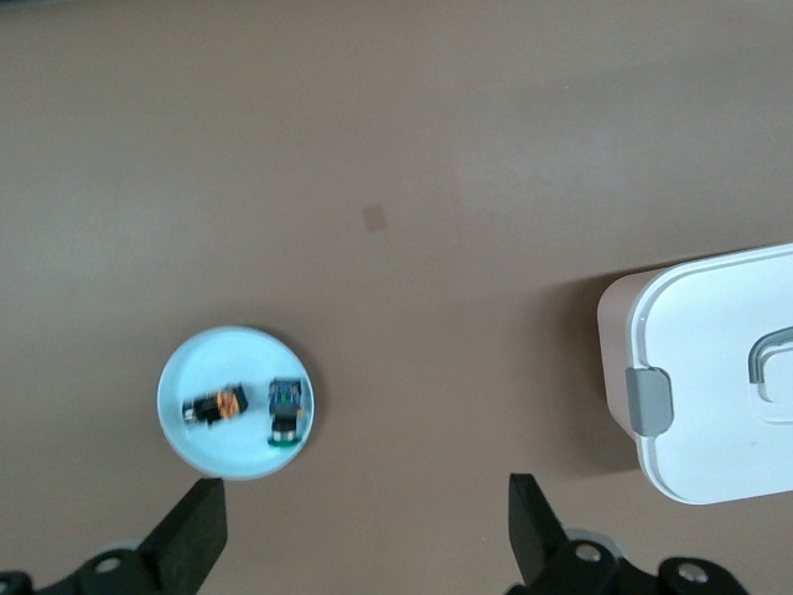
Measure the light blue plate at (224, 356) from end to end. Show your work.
True size ≈ 18.6 cm
Endpoints: (157, 402), (312, 402)
Size in pixels = 312 − 157 = 155 px
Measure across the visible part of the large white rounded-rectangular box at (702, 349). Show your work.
True size ≈ 22.8 cm
Endpoints: (692, 262), (720, 500)
Size in pixels = √((720 − 692)² + (500 − 262)²) = 240 px
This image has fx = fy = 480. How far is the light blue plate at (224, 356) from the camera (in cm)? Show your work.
Distance = focal length × true size / size in pixels = 480 × 18.6 / 155 = 57.6 cm
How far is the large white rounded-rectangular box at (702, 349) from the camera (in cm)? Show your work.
Distance = focal length × true size / size in pixels = 480 × 22.8 / 240 = 45.6 cm
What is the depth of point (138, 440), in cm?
59.3
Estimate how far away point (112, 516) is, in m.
0.605
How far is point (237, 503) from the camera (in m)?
0.606
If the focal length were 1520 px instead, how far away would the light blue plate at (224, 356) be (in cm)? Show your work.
Distance = focal length × true size / size in pixels = 1520 × 18.6 / 155 = 182.4 cm
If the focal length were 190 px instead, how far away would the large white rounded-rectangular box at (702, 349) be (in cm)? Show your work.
Distance = focal length × true size / size in pixels = 190 × 22.8 / 240 = 18.1 cm
